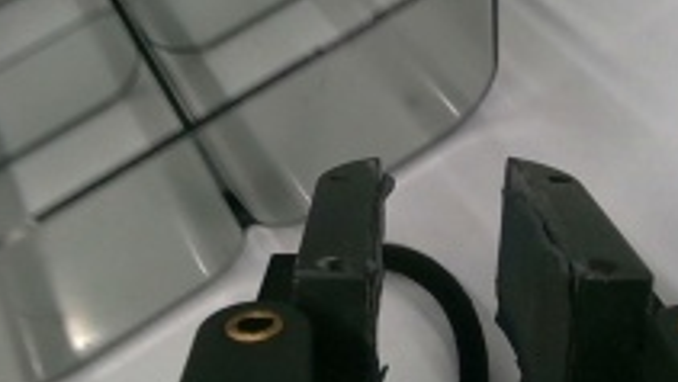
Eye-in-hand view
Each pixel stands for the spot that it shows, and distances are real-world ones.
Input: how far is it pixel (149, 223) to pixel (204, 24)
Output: Approx. 8.3 centimeters.
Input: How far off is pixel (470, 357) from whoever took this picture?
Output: Approx. 12.3 centimeters.
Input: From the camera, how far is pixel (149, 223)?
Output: Approx. 12.1 centimeters.
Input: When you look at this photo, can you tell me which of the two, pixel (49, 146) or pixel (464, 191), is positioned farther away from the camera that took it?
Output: Pixel (49, 146).
